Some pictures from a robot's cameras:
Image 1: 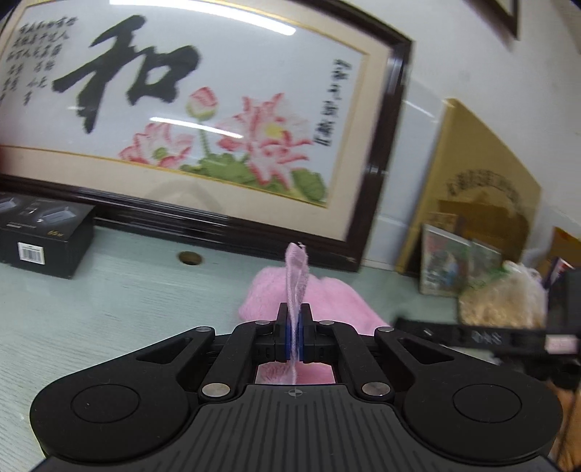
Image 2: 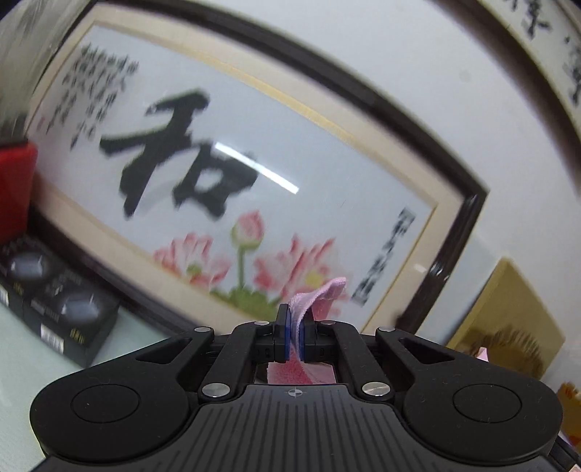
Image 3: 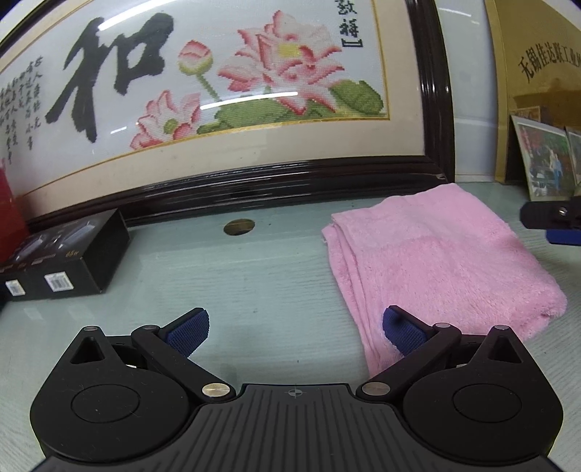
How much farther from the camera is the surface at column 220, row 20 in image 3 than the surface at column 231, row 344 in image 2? 140mm
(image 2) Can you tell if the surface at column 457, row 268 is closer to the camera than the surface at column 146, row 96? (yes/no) no
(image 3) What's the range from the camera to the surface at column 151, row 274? 234mm
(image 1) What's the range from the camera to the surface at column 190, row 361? 72mm
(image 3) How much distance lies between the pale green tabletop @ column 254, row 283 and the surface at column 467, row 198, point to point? 215mm
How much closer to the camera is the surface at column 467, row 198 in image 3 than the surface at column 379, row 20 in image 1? 118mm
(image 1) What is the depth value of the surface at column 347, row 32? 343mm
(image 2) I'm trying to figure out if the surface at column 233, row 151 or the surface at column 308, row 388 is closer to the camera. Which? the surface at column 308, row 388
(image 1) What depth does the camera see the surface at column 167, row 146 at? 322mm
